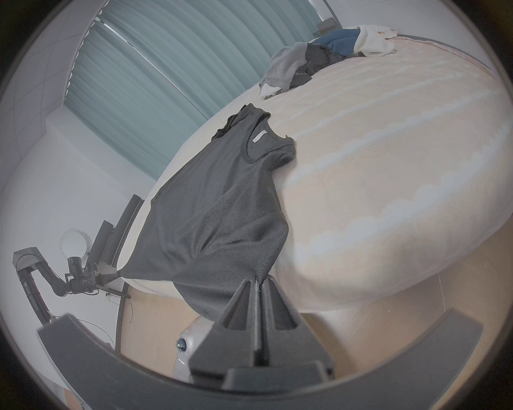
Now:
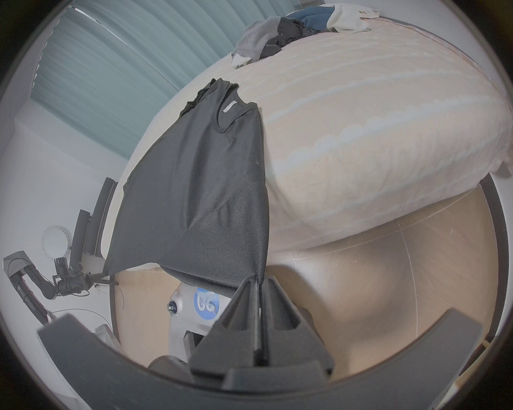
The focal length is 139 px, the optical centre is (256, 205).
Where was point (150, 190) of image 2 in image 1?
[169, 227]
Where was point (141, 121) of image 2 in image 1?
[171, 146]
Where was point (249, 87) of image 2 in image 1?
[282, 120]
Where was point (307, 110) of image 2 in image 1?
[367, 157]
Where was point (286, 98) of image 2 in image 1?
[333, 137]
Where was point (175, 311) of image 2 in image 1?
[183, 349]
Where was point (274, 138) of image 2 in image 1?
[327, 198]
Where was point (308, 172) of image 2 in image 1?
[375, 254]
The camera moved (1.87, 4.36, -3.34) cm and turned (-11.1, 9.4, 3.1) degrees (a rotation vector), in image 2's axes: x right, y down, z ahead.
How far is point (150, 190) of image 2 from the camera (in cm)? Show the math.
In image 1: (169, 227)
Lens distortion: too large to triangulate
Estimated depth ~ 27.2 cm
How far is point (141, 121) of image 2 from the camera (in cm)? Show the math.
In image 1: (171, 146)
Lens distortion: too large to triangulate
Estimated depth ~ 144.7 cm
